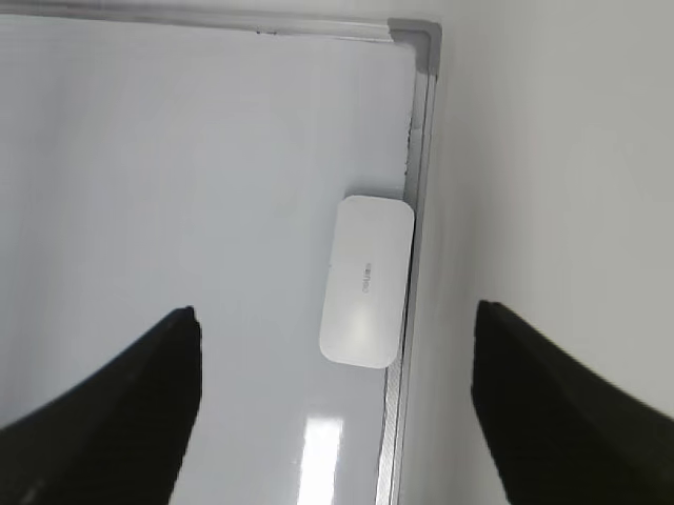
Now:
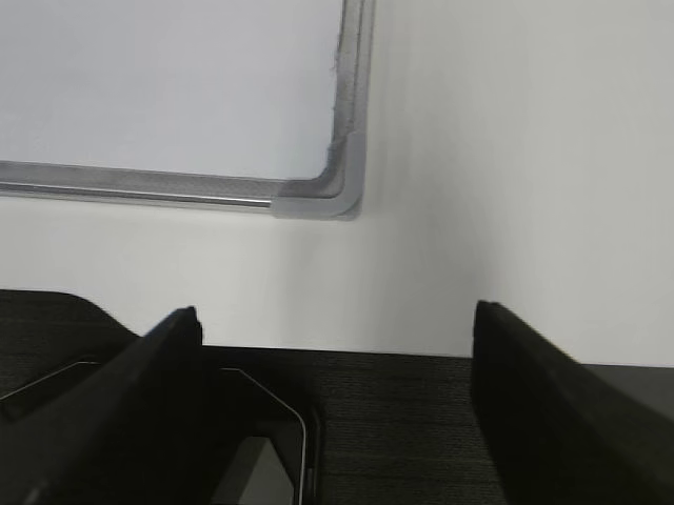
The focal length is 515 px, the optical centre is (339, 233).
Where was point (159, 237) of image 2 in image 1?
out of view
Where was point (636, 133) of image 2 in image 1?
out of view
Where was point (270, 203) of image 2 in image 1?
out of view
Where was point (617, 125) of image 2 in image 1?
out of view
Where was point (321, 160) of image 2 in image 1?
out of view
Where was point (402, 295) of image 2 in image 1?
out of view
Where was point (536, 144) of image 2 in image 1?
out of view
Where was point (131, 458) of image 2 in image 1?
on the gripper
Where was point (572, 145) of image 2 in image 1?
out of view
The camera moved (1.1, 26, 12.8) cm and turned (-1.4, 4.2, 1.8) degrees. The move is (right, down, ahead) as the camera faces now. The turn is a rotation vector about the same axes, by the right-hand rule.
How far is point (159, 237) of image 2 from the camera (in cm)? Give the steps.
In image 1: out of view, so can't triangulate
Depth ~ 27.8 cm
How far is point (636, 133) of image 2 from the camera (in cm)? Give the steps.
In image 1: out of view, so can't triangulate
Depth ~ 28.1 cm
